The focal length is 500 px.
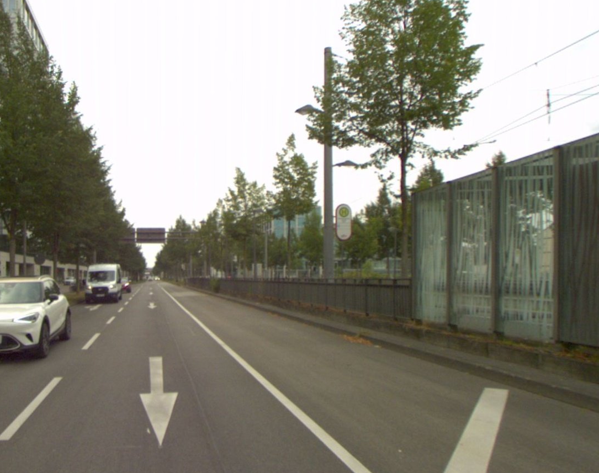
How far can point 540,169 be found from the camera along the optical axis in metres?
8.22

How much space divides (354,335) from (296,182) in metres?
9.64

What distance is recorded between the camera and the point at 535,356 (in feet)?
27.1

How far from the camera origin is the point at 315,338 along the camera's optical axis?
13058 millimetres

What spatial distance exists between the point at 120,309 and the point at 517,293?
61.7 ft

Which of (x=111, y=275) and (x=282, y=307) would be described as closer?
(x=282, y=307)

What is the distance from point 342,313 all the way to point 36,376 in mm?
9068

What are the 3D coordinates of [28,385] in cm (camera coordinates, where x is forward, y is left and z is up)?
(688, 415, -230)

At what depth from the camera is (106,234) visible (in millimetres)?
36940

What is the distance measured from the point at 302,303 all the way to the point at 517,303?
1028 centimetres

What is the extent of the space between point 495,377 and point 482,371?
0.52 meters

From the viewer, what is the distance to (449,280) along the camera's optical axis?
9.99 meters

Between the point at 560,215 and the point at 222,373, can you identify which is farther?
the point at 222,373

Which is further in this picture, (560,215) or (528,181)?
(528,181)

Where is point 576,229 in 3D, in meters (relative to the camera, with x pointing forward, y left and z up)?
(7.73, -3.31, 0.04)

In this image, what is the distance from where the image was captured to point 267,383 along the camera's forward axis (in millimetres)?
7560

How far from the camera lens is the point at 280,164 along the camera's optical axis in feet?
72.2

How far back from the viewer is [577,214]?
25.2 ft

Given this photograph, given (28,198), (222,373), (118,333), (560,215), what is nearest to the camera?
(560,215)

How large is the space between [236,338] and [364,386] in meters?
5.60

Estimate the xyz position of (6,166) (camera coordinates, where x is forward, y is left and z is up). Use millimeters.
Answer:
(16520, 10597, 2694)

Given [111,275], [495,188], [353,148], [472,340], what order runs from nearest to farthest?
[495,188]
[472,340]
[353,148]
[111,275]

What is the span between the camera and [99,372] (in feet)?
26.2
